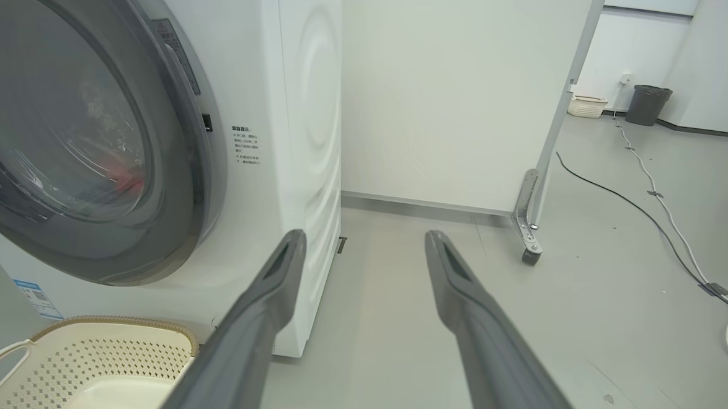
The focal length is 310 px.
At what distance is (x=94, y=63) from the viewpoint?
0.305 metres

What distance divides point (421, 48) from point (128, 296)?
2.690 feet

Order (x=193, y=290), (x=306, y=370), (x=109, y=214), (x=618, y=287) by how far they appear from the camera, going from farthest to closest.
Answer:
(x=618, y=287) > (x=306, y=370) > (x=193, y=290) > (x=109, y=214)

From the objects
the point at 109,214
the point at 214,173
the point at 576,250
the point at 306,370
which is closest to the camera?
the point at 214,173

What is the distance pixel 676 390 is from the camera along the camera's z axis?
1.817 feet

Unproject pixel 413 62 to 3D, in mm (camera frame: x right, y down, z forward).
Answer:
(126, -363, 786)

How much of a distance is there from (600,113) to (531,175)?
7.420 feet

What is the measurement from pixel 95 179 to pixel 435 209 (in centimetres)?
93.8

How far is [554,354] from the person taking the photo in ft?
2.029

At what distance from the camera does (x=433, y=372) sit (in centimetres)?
57.1

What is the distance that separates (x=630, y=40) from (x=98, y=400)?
136.48 inches

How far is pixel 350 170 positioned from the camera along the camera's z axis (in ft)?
3.187

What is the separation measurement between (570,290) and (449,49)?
68.2 centimetres

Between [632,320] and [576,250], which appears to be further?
[576,250]

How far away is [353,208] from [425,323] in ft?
1.655

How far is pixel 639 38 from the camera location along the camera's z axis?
229.4cm

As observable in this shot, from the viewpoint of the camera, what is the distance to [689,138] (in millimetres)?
2119

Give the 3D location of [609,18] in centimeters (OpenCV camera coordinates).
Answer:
(182.3, -138.2, 225.5)

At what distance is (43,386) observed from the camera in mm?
424

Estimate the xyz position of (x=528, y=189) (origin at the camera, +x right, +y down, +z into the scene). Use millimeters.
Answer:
(490, -45, 925)

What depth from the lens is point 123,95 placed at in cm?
31.7

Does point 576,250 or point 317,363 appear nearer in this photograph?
point 317,363

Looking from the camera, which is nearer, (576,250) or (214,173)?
(214,173)
